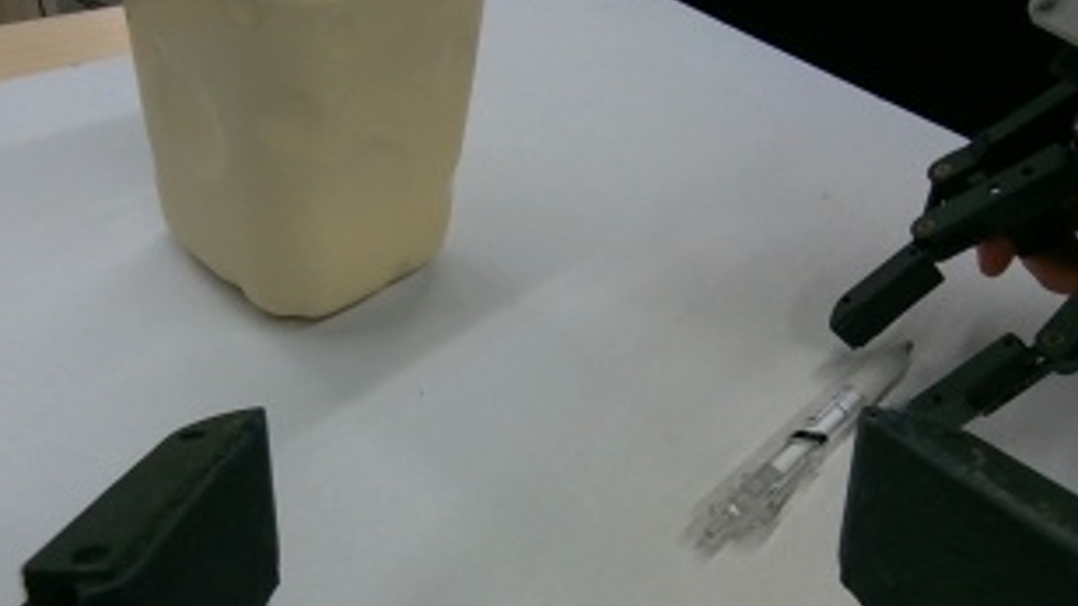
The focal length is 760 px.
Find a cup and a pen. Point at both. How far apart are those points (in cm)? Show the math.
Cup: at (299, 134), depth ≈ 20.2 cm
Pen: at (789, 464), depth ≈ 25.1 cm
Gap across the image ≈ 17.5 cm
Depth gap = 25.1 - 20.2 = 4.9 cm
Distance = √(gap across the image² + depth gap²) = √(17.5² + 4.9²) = 18.2 cm
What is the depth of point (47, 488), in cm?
20.4
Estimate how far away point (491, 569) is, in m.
0.21
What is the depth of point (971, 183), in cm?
27.1
